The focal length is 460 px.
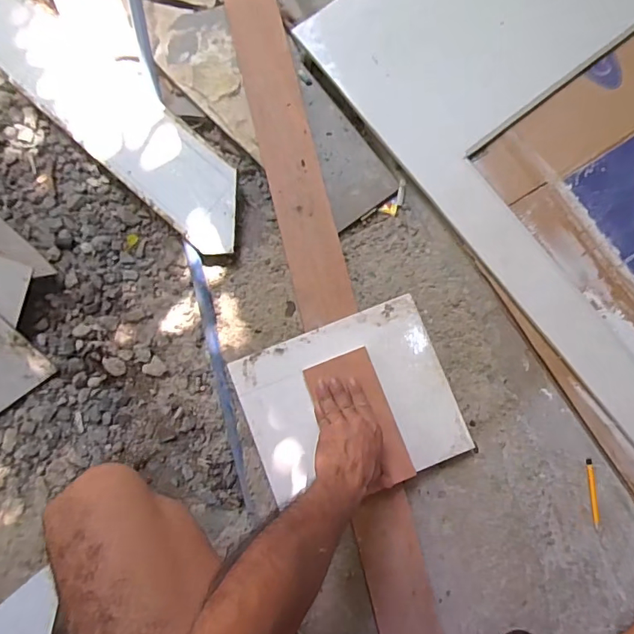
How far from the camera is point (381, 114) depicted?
0.777 meters

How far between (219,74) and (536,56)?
0.526m

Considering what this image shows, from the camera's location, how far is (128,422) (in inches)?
30.10

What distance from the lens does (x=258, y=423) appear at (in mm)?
684

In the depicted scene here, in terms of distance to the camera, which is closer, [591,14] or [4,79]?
[591,14]

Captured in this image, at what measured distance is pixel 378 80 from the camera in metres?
0.772

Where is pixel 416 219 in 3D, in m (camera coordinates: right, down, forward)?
(0.168, -0.159, 0.763)

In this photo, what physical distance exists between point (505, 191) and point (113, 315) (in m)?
0.673

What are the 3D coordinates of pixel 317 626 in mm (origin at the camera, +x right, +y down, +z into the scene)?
(3, 455, 654)

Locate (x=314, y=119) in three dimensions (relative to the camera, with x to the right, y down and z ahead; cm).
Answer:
(0.0, -32.9, 80.1)

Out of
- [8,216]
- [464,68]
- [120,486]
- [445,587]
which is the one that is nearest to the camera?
[120,486]

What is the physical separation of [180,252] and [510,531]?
2.255 feet

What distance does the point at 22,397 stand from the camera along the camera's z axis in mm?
781

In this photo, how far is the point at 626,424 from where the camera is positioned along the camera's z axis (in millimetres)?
643

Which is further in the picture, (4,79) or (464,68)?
(4,79)

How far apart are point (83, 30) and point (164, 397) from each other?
2.127 ft

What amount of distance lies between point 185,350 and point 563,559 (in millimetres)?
669

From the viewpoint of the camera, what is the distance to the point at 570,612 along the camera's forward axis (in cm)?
62.1

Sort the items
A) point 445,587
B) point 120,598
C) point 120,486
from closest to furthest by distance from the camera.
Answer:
point 120,598
point 120,486
point 445,587

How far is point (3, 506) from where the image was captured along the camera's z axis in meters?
0.743

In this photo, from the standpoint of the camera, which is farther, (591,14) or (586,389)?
(591,14)

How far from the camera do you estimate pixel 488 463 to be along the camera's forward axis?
0.673 m

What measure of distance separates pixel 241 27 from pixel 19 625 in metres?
0.935
